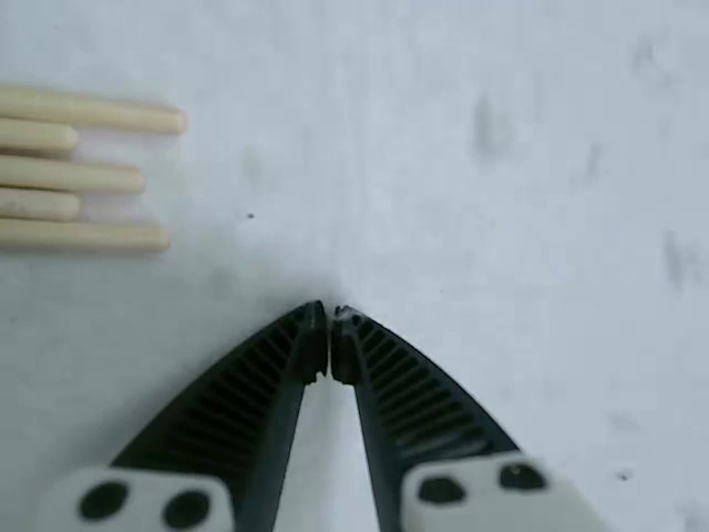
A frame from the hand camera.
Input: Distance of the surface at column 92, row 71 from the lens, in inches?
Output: Depth: 4.9 in.
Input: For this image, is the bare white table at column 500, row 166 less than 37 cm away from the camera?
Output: Yes
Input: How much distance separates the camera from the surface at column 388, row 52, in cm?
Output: About 14.9 cm from the camera.
